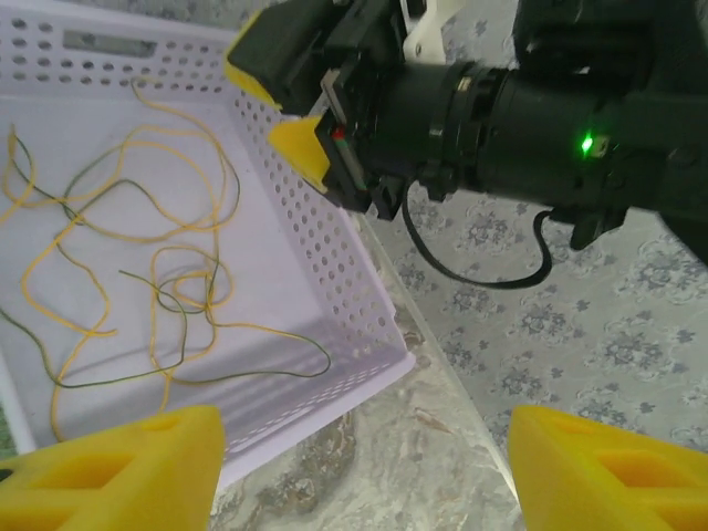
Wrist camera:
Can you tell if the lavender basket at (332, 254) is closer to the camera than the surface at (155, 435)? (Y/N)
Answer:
N
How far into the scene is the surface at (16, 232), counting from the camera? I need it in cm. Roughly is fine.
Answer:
29
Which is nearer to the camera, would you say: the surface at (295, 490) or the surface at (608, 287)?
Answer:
surface at (295, 490)
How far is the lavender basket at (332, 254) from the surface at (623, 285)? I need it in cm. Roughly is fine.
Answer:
27
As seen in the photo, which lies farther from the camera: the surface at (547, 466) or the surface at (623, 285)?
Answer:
surface at (623, 285)
